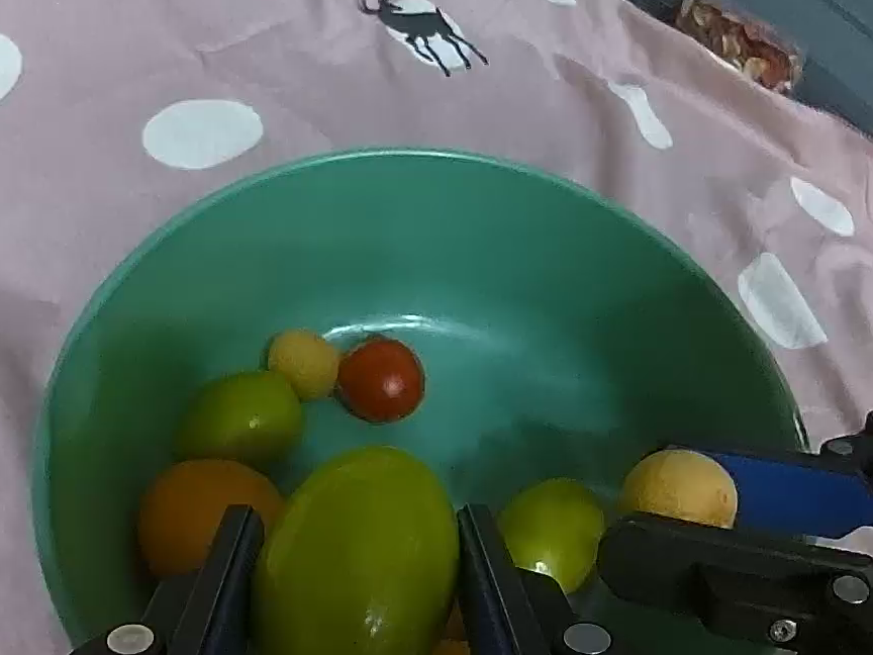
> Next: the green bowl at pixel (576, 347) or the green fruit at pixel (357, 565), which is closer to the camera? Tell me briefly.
Going with the green fruit.
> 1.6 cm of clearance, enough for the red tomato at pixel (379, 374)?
No
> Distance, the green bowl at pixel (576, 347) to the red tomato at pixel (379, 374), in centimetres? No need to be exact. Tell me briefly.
Best guess: 8 cm.
